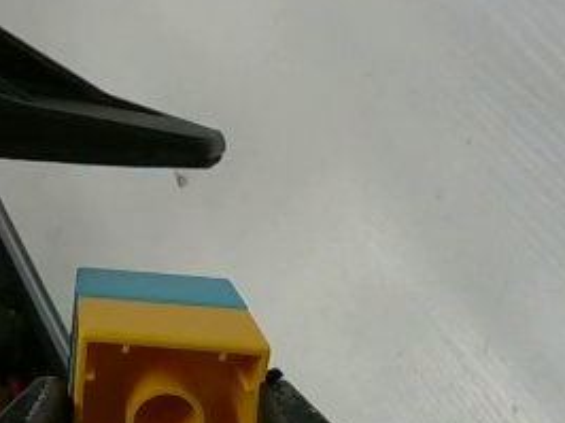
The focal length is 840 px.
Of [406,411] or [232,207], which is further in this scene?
[232,207]

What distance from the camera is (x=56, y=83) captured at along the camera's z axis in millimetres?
171

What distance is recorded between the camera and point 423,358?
0.37 meters

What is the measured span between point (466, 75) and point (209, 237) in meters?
0.16

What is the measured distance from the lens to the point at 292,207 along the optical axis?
16.60 inches

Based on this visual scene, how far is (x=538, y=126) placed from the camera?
1.144 ft

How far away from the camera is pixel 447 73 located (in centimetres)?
37.5

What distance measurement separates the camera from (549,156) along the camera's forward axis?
345 mm

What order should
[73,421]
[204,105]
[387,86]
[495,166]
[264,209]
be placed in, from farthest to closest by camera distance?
[204,105] → [264,209] → [387,86] → [495,166] → [73,421]

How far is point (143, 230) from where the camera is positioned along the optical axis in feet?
1.60

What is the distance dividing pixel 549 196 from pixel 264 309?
0.493 feet

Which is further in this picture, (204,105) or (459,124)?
(204,105)

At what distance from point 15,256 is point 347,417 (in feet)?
0.93

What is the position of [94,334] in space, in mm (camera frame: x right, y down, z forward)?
(-30, 20, 130)

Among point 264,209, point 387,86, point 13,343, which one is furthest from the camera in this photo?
point 13,343

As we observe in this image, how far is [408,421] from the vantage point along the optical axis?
1.221 feet

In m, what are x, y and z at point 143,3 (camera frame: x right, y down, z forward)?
(-0.083, -0.123, 0.501)

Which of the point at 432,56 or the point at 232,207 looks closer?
the point at 432,56

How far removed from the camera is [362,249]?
0.39 meters

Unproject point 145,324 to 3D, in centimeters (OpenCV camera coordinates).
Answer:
(-2.3, 1.9, 13.7)

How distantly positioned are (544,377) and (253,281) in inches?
6.01

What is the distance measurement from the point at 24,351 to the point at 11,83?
0.41 metres
